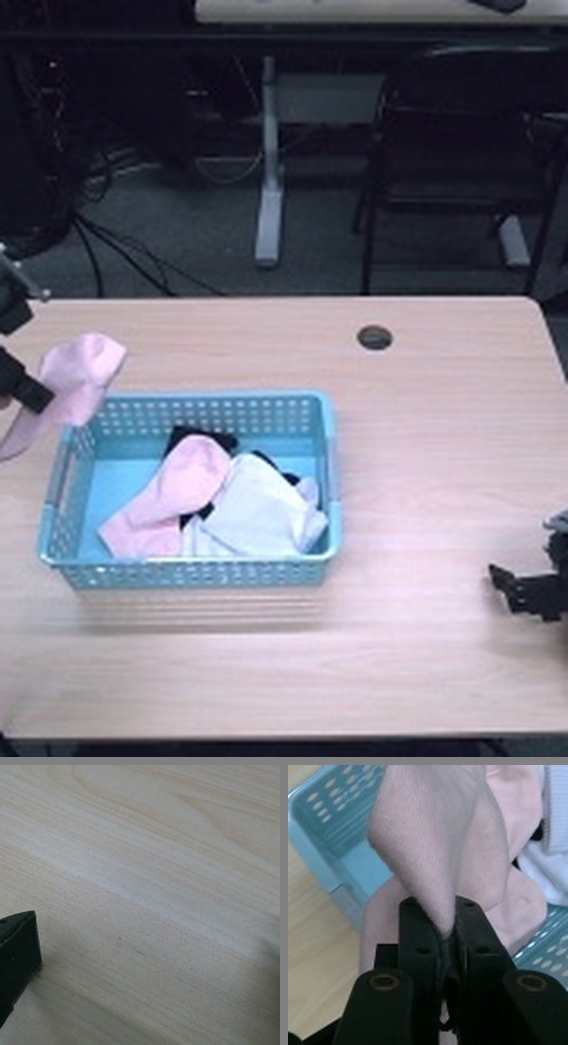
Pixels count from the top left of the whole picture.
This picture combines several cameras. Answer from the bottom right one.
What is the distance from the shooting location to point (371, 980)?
0.238 ft

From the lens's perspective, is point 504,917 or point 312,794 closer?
point 312,794

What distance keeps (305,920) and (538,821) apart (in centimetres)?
20.6

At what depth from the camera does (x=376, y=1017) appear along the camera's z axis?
0.062m

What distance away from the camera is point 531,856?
313 millimetres

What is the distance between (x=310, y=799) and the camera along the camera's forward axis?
0.787 feet

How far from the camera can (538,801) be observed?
29.0 centimetres

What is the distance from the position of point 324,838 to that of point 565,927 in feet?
0.710

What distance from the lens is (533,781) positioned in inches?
11.26

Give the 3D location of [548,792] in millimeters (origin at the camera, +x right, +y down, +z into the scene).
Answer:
(94, -88, 295)

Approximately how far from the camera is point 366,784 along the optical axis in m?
0.285

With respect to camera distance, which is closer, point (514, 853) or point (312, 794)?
point (312, 794)

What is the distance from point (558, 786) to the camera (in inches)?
11.58

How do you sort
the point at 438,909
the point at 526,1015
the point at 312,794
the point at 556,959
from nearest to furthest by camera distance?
1. the point at 526,1015
2. the point at 438,909
3. the point at 312,794
4. the point at 556,959

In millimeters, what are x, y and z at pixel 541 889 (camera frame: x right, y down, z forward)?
(95, -13, 316)
